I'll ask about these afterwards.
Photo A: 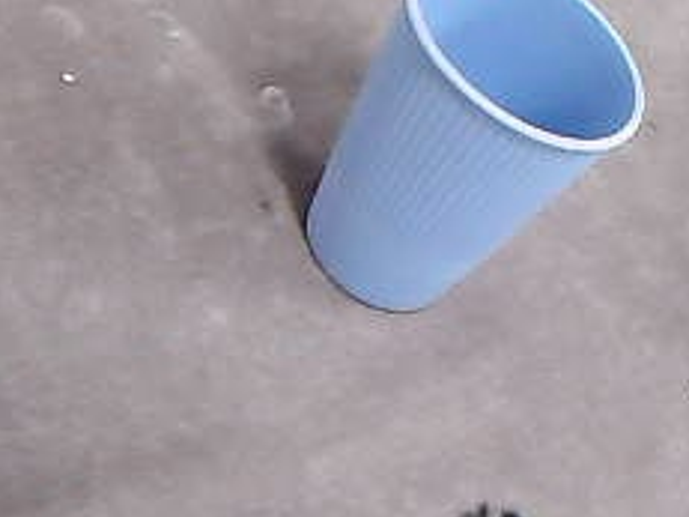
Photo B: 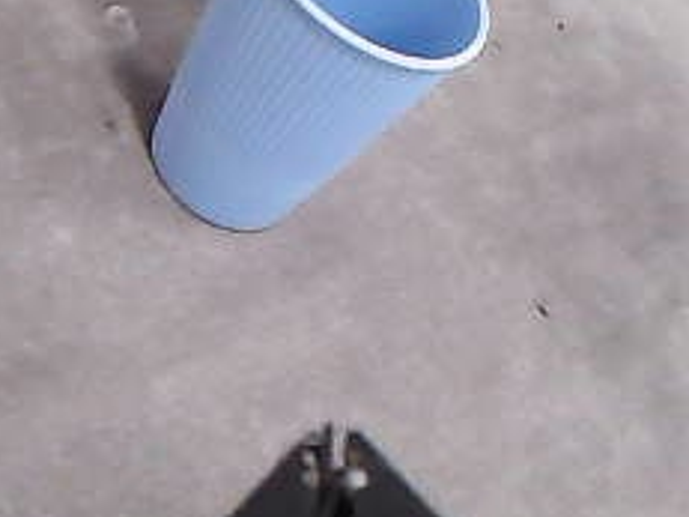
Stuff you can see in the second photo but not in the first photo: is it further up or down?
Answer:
down
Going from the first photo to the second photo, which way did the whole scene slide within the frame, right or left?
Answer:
left
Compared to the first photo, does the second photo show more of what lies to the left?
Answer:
no
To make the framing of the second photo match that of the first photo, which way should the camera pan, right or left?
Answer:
left
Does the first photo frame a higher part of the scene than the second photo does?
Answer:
yes
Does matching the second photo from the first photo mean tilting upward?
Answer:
no
